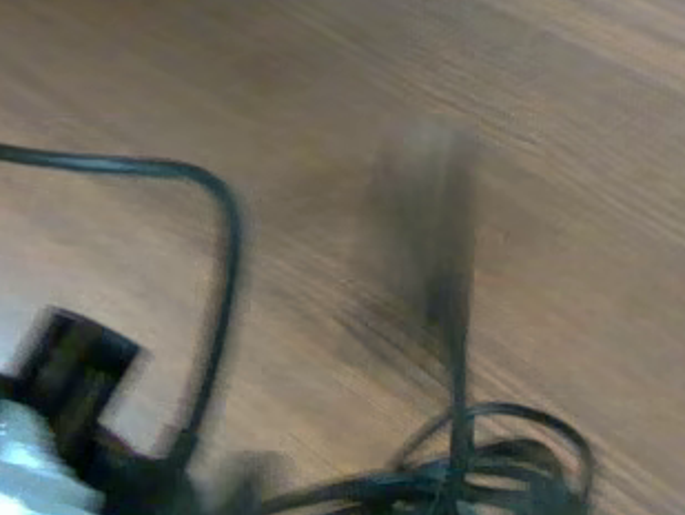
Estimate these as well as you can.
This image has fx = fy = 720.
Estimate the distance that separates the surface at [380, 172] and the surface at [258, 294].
11.9cm
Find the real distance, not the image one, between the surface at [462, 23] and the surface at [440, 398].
28.1cm
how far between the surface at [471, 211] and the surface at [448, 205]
1.6cm
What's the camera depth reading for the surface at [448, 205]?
48.6cm
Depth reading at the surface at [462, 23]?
53.5cm
